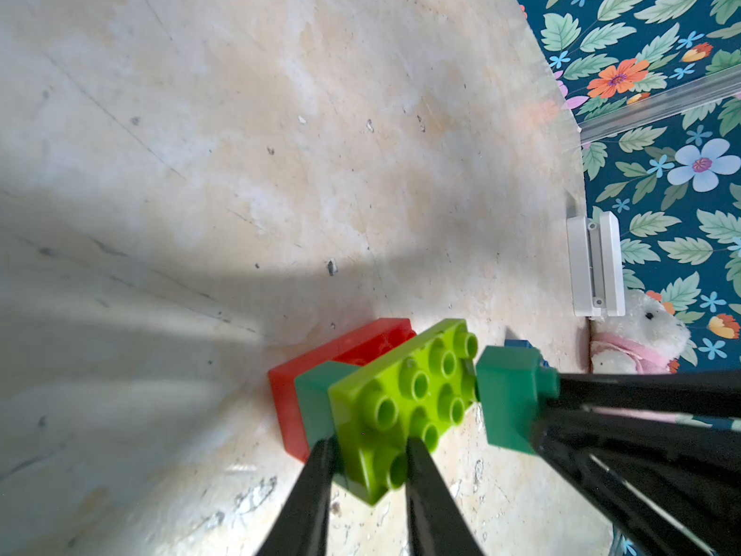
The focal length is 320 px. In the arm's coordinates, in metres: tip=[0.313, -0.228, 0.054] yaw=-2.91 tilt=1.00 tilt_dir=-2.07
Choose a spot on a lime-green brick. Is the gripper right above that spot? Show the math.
Lime-green brick: pixel (406, 406)
Spot straight below the gripper: (294, 428)
Offset right in the picture ~ 0.001 m
Offset up in the picture ~ 0.014 m
Picture right, in the arm's axes = (cos(yaw), sin(yaw)) = (cos(-2.91), sin(-2.91)) = (-0.973, -0.230)
Picture up, in the arm's axes = (-sin(yaw), cos(yaw)) = (0.230, -0.973)
Move = offset right * picture right + offset up * picture up = 0.001 * (-0.973, -0.230) + 0.014 * (0.230, -0.973) = (0.002, -0.014) m
Target = tip + move = (0.313, -0.228) + (0.002, -0.014) = (0.315, -0.242) m
Distance to move = sqrt(0.002**2 + (-0.014)**2) = 0.014 m
Lined up (within 0.02 m)? 0.014 < 0.02, so yes
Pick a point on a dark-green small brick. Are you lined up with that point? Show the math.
Dark-green small brick: pixel (315, 397)
Spot straight below the gripper: (294, 428)
Offset right in the picture ~ -0.017 m (measured parallel to the ground, though from here the point appears right of the landing spot)
Offset up in the picture ~ 0.016 m
Picture right, in the arm's axes = (cos(yaw), sin(yaw)) = (cos(-2.91), sin(-2.91)) = (-0.973, -0.230)
Picture up, in the arm's axes = (-sin(yaw), cos(yaw)) = (0.230, -0.973)
Move = offset right * picture right + offset up * picture up = -0.017 * (-0.973, -0.230) + 0.016 * (0.230, -0.973) = (0.020, -0.012) m
Target = tip + move = (0.313, -0.228) + (0.020, -0.012) = (0.333, -0.240) m
Distance to move = sqrt(0.020**2 + (-0.012)**2) = 0.023 m
Lined up (within 0.02 m)? 0.023 >= 0.02, so no
